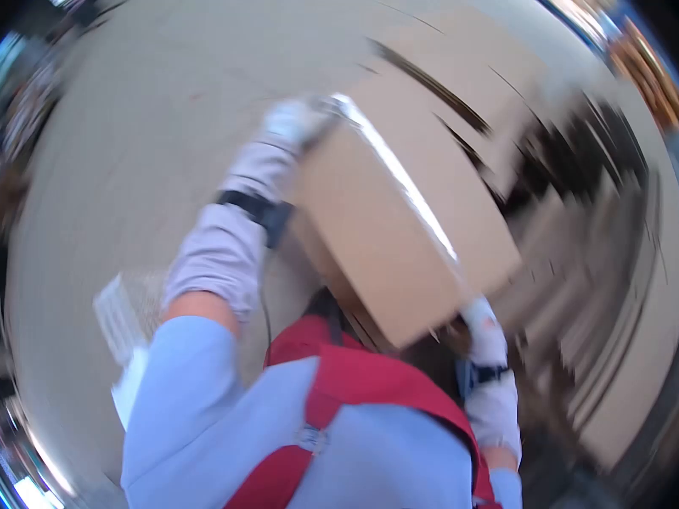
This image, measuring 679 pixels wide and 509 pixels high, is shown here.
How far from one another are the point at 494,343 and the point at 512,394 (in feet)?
0.33

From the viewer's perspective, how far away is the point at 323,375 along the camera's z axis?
0.23 metres

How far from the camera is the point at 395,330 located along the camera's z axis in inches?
15.32

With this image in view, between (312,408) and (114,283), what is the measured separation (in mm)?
1146

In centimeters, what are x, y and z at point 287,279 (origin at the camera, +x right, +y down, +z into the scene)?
(-23.6, 11.4, 116.6)

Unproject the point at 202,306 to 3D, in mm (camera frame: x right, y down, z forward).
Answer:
(-133, 49, 224)

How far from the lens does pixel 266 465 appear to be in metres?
0.12

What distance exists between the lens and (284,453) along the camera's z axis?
5.34 inches

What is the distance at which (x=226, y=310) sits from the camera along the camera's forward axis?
241 millimetres

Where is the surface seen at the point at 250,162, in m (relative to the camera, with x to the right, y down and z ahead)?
(-0.114, -0.120, 0.309)

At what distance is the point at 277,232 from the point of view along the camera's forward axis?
354mm

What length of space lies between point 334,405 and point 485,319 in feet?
1.11

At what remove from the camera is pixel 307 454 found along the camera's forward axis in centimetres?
14.0

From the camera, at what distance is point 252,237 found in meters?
0.30

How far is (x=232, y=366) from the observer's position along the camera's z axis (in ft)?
0.62
